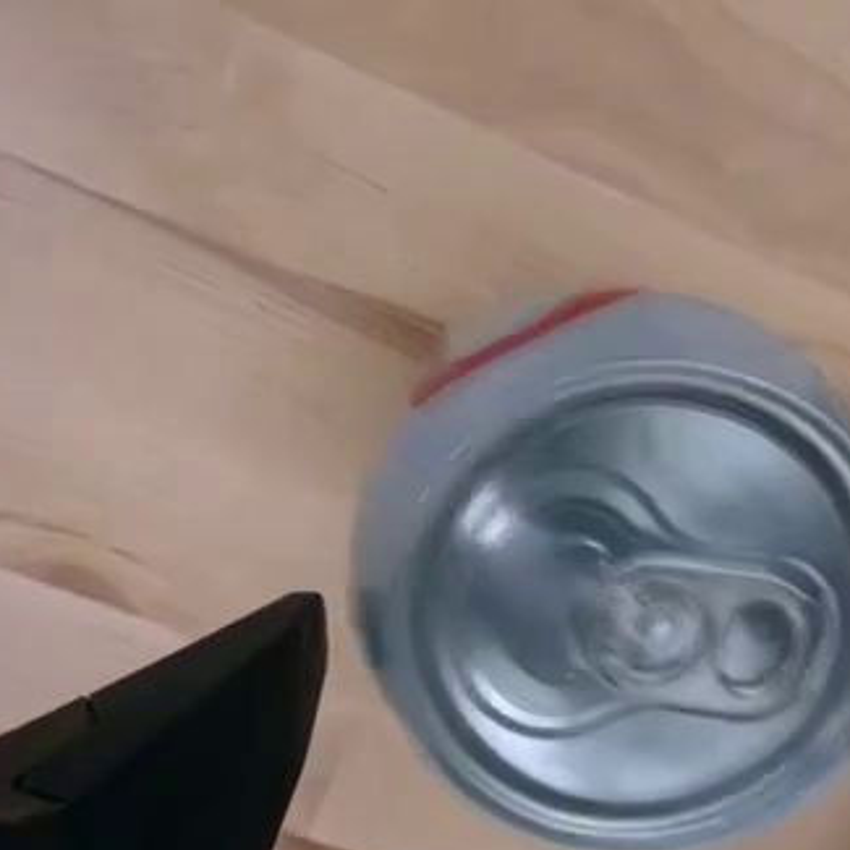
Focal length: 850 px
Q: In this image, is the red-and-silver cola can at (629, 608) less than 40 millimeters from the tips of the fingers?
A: Yes
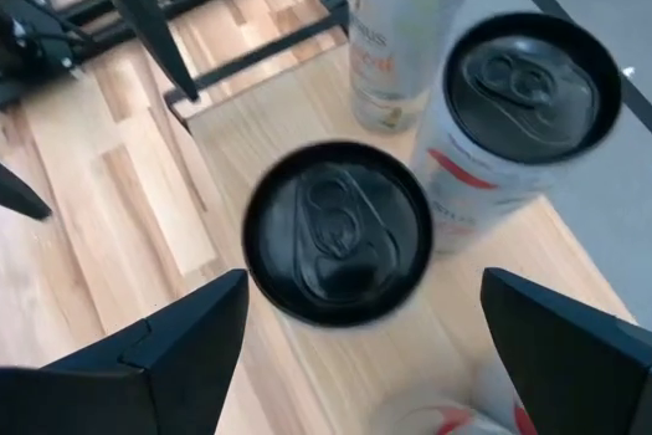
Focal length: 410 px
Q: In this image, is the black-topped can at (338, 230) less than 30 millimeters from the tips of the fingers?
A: Yes
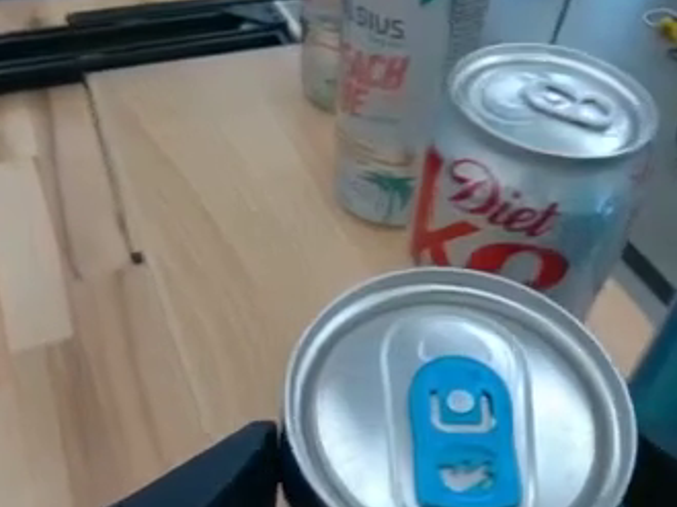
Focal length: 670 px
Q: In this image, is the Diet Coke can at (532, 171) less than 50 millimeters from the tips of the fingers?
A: No
